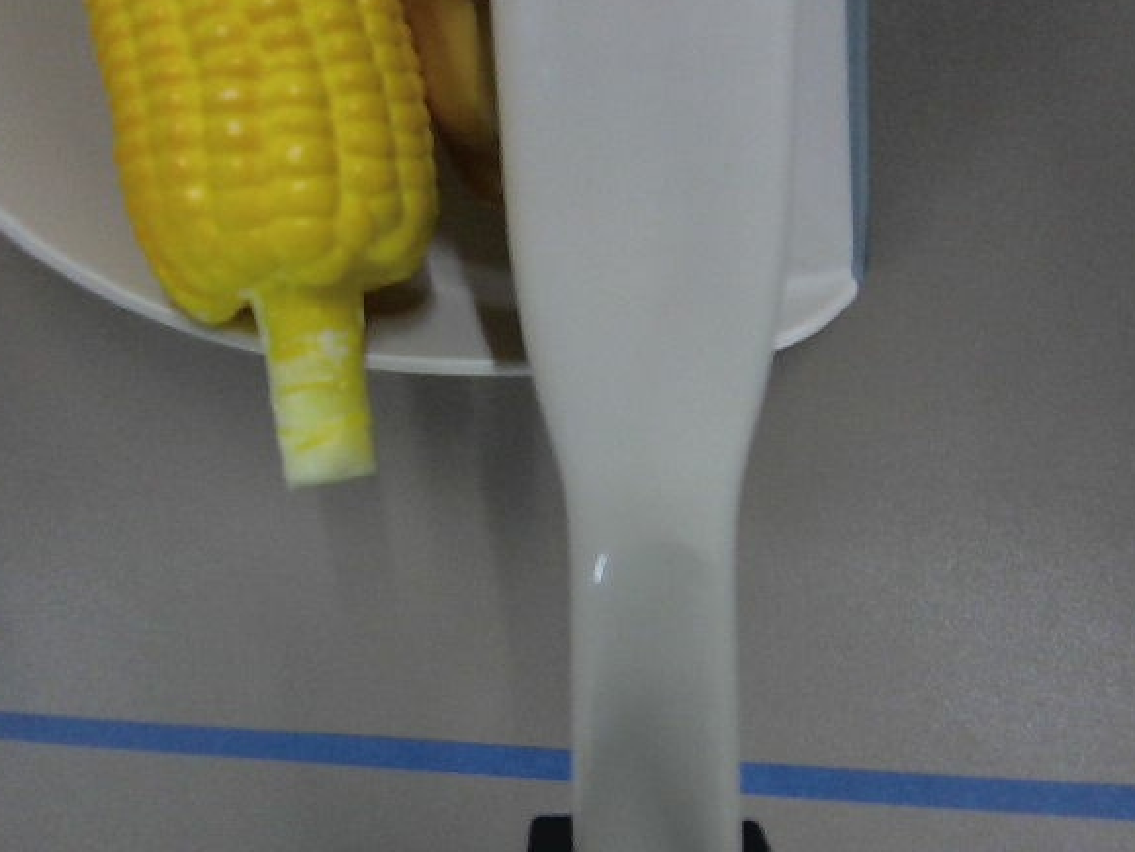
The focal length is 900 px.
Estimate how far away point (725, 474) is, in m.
0.123
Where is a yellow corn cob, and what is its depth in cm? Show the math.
Location: (251, 40)
Opposite edges: (129, 210), (431, 150)
Size in the image = sqrt((431 - 129)^2 + (210 - 150)^2) = 308 px
True size: about 5.5 cm
Distance from the camera = focal length * true size / size in the image = 900 * 5.5 / 308 = 16.1 cm
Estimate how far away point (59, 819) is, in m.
0.277
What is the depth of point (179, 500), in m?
0.237
